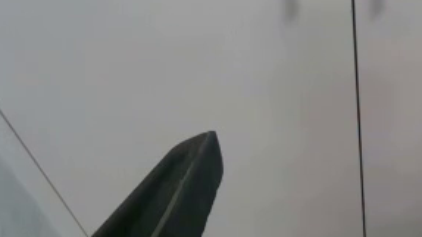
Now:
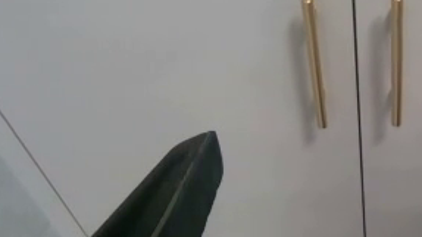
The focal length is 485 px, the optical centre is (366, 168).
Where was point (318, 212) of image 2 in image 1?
[304, 120]
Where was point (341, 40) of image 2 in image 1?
out of view
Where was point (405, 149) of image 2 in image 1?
[408, 28]
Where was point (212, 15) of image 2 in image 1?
out of view
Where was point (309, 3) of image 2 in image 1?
out of view
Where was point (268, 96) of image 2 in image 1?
out of view
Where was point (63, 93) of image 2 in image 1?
out of view
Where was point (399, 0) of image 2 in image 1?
out of view
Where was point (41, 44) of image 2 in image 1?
out of view
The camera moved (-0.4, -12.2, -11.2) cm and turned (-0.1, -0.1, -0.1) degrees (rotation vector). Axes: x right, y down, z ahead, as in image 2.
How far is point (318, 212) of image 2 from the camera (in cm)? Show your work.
Same point in image 1: (304, 120)
Lens distortion: small
Without the rotation = (304, 120) rotated by (0.1, 0.1, 0.1) degrees = (305, 119)
Parallax in y = 119 - 212 = -93 px
Pixels from centre = 119 - 168 = -49 px
Depth = (focal length * move down - pixels from centre * move ahead) / parallax = (485 * (-12.2) - (-49) * (-11.2)) / (-93) = (-5917 - 548.8) / (-93) = -6465.8 / (-93) = 69.5 cm
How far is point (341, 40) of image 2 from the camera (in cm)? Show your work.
Same point in image 1: out of view, so can't triangulate
Depth ≈ 49.7 cm
